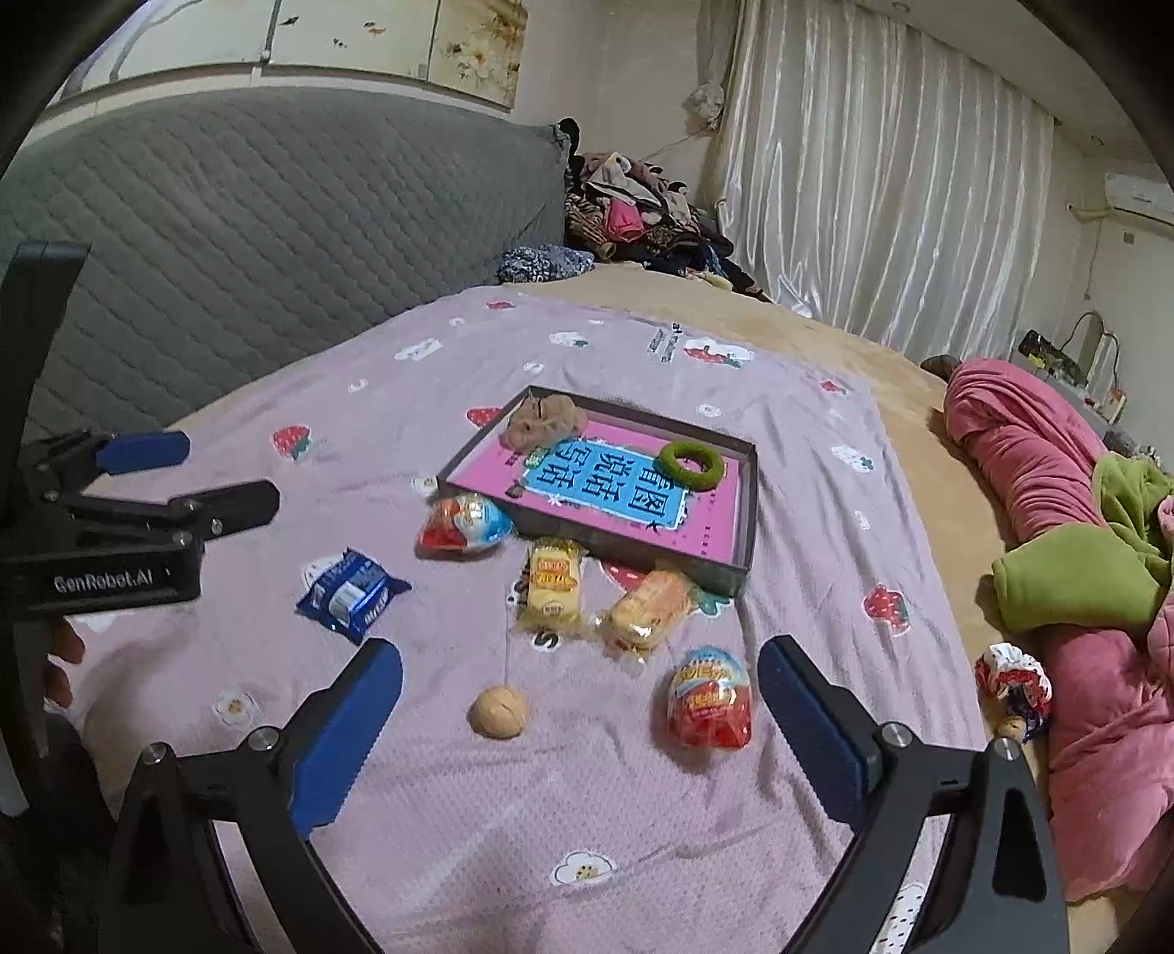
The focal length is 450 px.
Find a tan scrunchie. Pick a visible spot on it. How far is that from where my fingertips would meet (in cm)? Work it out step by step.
Where the fingertips would meet: pixel (587, 637), depth ≈ 12.9 cm
Tan scrunchie: pixel (543, 422), depth ≈ 51.5 cm
Forward = object depth - fingertip depth = 51.5 - 12.9 = 38.6 cm
Right of the fingertips ≈ -4.7 cm
Down from the fingertips ≈ -14.2 cm
Distance = sqrt(forward^2 + right^2 + down^2) = sqrt(38.6^2 + (-4.7)^2 + (-14.2)^2) = 41.4 cm
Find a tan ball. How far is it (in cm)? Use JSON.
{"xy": [499, 712], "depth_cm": 25.2}
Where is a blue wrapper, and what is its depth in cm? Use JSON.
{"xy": [352, 595], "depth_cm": 30.9}
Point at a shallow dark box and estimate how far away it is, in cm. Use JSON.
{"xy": [745, 505], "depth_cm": 47.0}
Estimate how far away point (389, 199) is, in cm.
77.6
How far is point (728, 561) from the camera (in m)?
0.41
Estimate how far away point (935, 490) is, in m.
0.58
